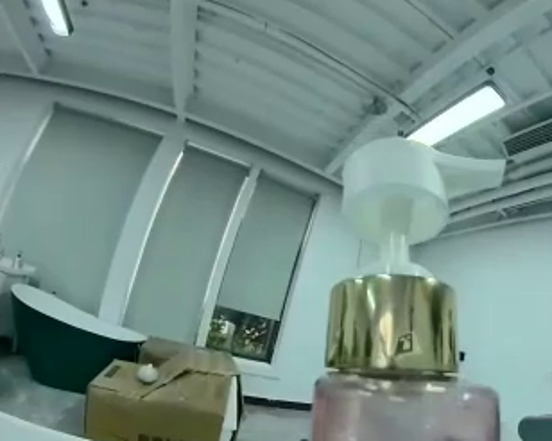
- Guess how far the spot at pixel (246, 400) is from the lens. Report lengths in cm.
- About 269.9 centimeters.
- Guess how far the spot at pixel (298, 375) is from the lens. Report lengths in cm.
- About 289.2 centimeters.
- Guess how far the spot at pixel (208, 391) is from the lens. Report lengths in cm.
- About 134.7 centimeters.
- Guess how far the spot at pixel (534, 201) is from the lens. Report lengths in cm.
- About 188.5 centimeters.
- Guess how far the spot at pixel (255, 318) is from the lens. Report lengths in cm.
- About 312.9 centimeters.
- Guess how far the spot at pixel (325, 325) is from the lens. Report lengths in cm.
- About 312.1 centimeters.
